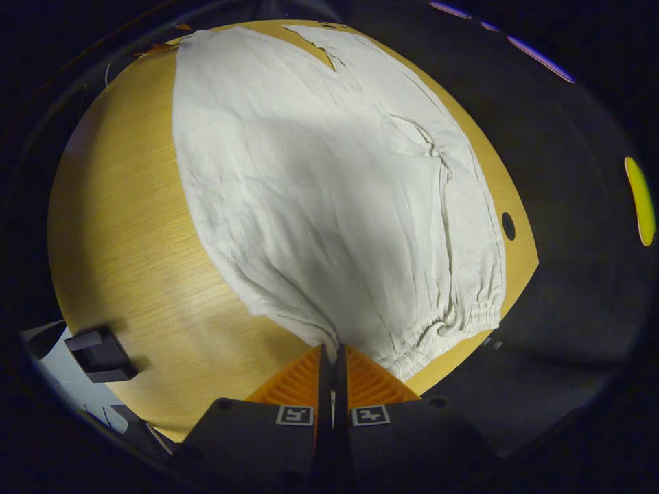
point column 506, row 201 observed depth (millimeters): 316
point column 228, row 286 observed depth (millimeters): 138
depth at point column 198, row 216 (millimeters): 136
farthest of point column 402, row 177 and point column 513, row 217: point column 513, row 217
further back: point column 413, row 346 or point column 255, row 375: point column 413, row 346
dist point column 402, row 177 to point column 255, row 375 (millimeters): 239
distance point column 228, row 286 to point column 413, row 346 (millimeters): 166
